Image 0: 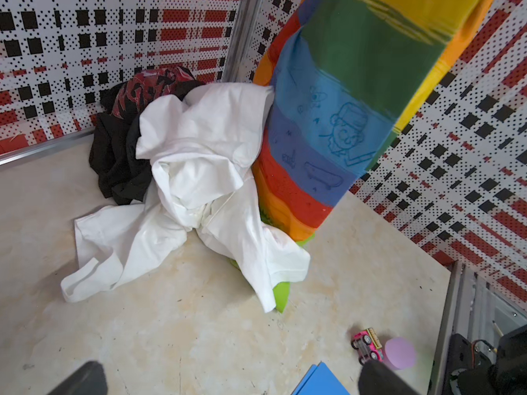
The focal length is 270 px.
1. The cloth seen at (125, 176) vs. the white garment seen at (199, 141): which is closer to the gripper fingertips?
white garment
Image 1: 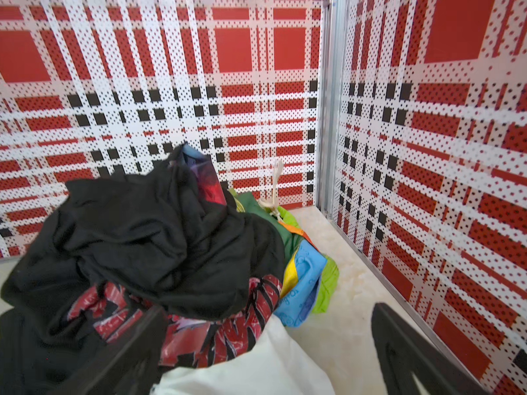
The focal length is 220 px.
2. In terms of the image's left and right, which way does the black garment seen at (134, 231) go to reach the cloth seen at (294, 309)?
right
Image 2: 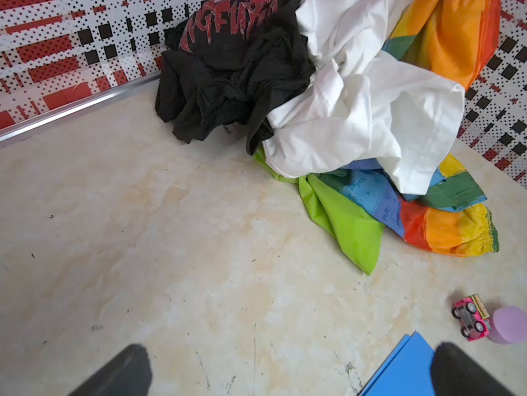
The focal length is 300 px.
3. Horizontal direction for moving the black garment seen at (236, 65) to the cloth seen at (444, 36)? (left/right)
right
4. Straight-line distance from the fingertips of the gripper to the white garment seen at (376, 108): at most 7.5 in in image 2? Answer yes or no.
No
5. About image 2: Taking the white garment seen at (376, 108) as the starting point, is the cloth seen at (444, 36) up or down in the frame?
up
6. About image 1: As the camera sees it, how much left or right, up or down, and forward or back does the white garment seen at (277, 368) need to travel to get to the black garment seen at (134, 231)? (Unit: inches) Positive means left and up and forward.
[+4.2, +5.4, -2.2]
